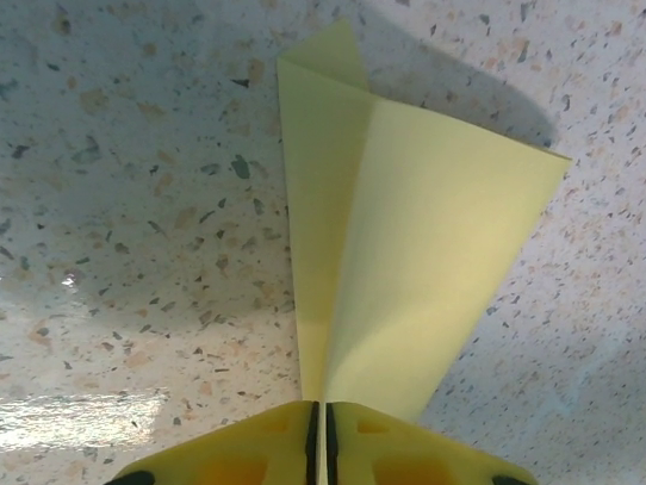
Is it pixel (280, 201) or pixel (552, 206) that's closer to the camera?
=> Pixel (280, 201), I think.
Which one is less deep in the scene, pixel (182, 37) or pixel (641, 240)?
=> That would be pixel (182, 37).
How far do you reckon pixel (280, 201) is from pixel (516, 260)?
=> Roughly 8.2 centimetres.
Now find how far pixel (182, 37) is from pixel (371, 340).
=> Looks like 8.7 centimetres.
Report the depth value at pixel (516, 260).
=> That's 14.1 centimetres.
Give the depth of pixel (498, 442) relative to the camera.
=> Somewhere near 19.9 centimetres.
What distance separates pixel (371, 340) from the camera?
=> Close to 12.8 centimetres.
